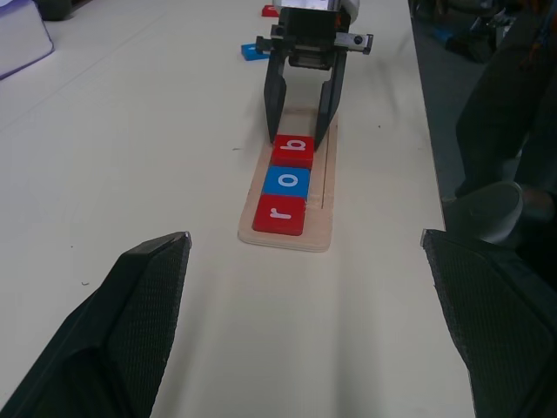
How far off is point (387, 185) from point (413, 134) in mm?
80

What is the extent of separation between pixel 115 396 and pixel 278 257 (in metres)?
0.16

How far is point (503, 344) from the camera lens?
0.07m

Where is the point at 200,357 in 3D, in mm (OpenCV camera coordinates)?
(-40, 75, 174)

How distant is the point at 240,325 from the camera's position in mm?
186

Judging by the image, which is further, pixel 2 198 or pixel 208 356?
pixel 2 198

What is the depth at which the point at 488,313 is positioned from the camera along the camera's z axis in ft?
0.24

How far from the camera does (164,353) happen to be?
0.08 metres

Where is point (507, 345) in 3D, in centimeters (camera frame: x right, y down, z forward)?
(4.5, 2.6, 6.6)

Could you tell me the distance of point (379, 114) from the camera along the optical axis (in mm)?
337

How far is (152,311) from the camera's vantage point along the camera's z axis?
7.4 cm

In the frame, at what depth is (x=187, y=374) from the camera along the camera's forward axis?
168 millimetres

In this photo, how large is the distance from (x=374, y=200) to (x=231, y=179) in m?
0.11

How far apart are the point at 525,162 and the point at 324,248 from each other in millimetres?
864

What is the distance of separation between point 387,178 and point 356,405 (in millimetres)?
171

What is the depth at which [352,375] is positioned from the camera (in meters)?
0.17

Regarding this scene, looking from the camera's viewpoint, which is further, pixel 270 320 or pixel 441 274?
pixel 270 320

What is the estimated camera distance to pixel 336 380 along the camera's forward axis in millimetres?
167

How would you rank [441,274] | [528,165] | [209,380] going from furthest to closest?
[528,165], [209,380], [441,274]

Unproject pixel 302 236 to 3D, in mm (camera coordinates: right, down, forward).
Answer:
(15, 16, 222)

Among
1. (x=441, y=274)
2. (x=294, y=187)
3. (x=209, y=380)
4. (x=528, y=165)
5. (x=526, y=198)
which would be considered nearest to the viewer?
(x=441, y=274)

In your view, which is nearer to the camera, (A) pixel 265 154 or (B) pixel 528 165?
(A) pixel 265 154

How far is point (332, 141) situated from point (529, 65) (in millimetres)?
774
